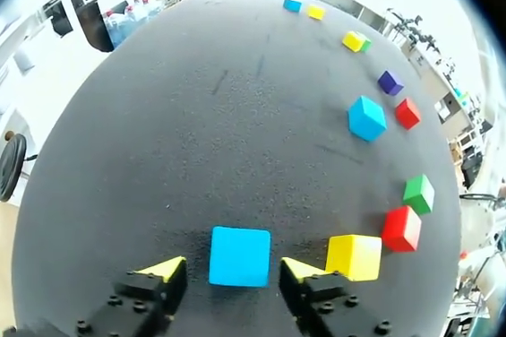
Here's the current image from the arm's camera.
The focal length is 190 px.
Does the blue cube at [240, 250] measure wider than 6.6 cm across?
No

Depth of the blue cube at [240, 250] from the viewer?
Approximately 9.6 cm

